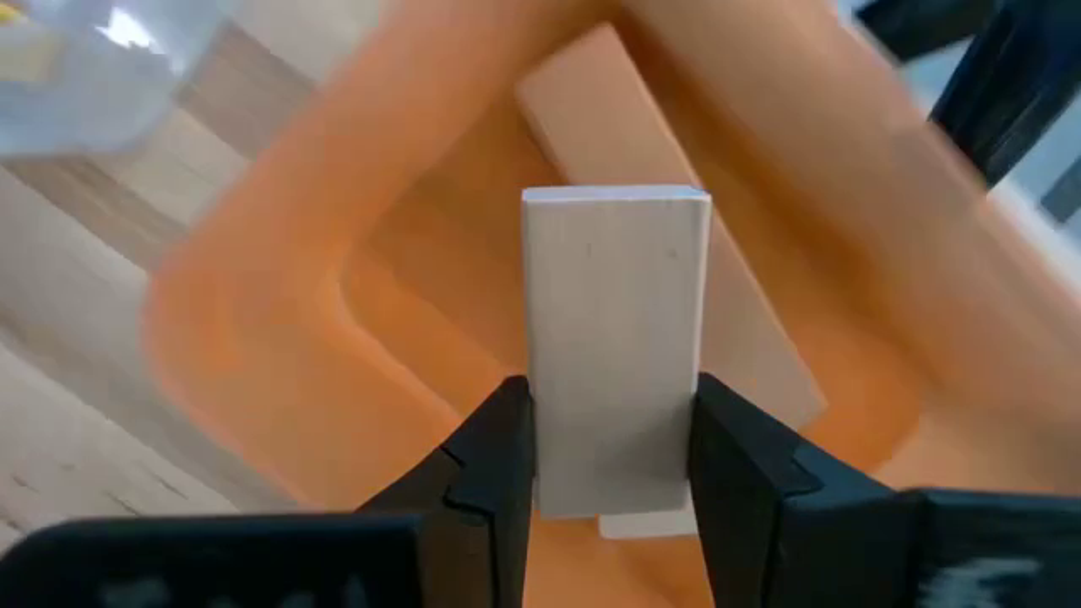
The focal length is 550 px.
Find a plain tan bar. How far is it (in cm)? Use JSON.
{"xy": [615, 321], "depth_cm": 9.3}
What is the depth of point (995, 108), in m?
0.126
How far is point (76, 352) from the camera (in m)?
0.160
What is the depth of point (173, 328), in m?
0.100
